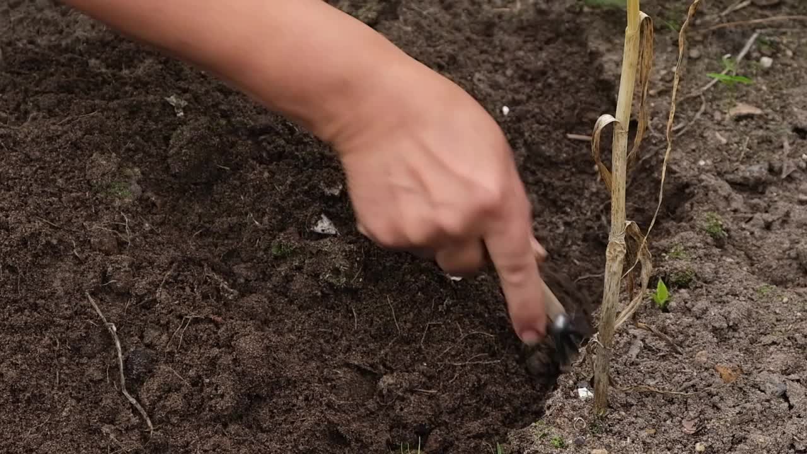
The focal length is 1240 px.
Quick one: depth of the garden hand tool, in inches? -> Approx. 30.1 in
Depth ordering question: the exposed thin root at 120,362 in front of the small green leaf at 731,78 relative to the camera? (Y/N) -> Y
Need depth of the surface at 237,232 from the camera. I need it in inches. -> Approx. 31.5 in
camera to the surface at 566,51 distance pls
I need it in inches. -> Approx. 37.2 in
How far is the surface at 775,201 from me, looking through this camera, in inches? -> Approx. 33.0 in
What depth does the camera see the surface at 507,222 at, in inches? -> Approx. 25.8 in
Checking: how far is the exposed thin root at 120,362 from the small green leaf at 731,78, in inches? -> Approx. 18.6 in
